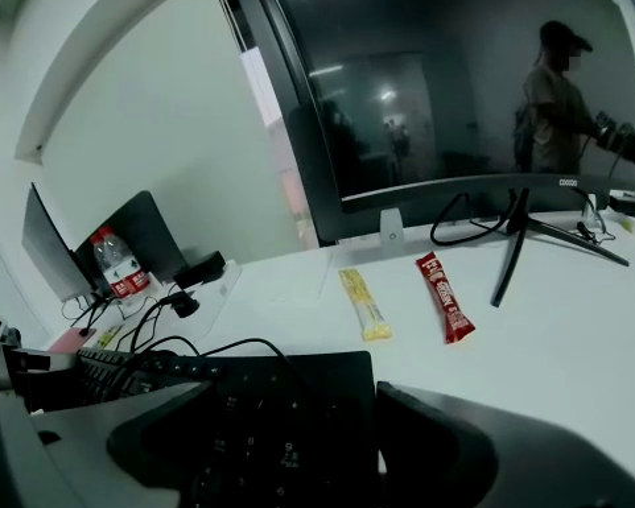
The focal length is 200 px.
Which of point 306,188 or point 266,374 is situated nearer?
point 266,374

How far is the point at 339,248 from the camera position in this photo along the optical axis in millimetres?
379

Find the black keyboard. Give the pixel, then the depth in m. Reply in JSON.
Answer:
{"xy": [271, 447], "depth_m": 0.065}

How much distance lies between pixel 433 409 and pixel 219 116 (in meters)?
0.696

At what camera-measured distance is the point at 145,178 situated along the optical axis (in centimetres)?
54.7

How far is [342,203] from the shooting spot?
201 millimetres

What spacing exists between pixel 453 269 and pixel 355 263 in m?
0.139

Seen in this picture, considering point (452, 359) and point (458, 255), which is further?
point (458, 255)

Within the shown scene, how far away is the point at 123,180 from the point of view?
1.787ft

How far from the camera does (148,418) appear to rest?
4.1 cm

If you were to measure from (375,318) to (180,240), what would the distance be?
2.390 feet

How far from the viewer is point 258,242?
636mm

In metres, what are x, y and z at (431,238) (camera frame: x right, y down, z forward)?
(0.183, -0.029, 0.307)

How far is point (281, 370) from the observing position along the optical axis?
0.328 ft

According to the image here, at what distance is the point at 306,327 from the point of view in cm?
20.5

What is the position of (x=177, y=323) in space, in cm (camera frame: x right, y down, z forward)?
(-23.5, 11.2, 27.2)

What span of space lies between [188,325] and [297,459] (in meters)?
0.253
